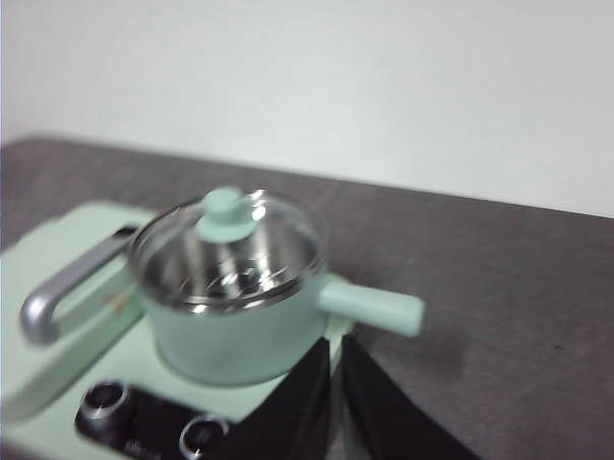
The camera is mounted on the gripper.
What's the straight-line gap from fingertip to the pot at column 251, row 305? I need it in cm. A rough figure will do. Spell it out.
Twenty-one centimetres
